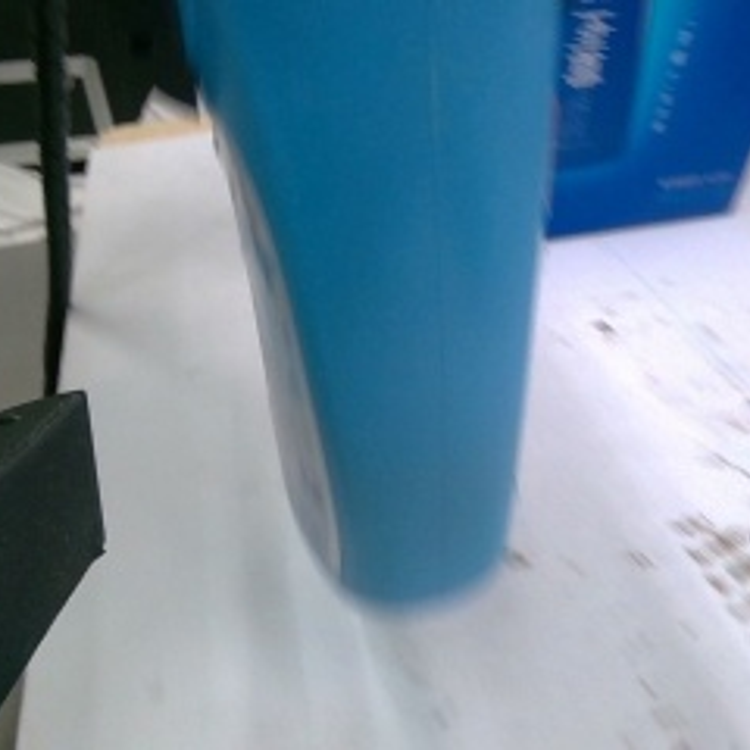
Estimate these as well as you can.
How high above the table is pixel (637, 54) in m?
About 0.101 m

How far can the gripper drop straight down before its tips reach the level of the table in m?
About 0.126 m

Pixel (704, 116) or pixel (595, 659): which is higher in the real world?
Pixel (704, 116)

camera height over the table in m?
About 0.205 m

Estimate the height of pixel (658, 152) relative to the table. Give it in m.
About 0.048 m

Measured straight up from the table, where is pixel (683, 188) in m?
About 0.023 m

